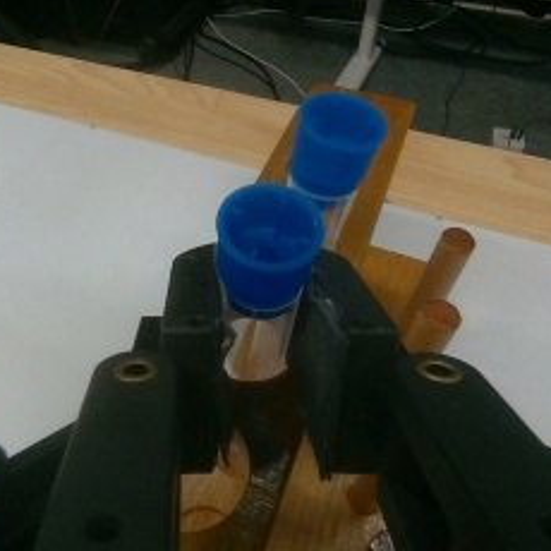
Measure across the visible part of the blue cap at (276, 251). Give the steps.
True size ≈ 1.3 cm
Opposite edges: (219, 251), (317, 251)
Size in pixels = 317 - 219 = 98 px
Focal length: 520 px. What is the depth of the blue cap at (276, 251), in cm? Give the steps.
Distance from the camera = focal length · true size / size in pixels = 520 · 1.3 / 98 = 6.9 cm
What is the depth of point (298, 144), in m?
0.10
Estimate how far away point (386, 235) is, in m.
0.25
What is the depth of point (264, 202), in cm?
7.2
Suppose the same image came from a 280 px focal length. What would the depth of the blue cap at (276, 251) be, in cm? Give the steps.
Distance from the camera = focal length · true size / size in pixels = 280 · 1.3 / 98 = 3.7 cm
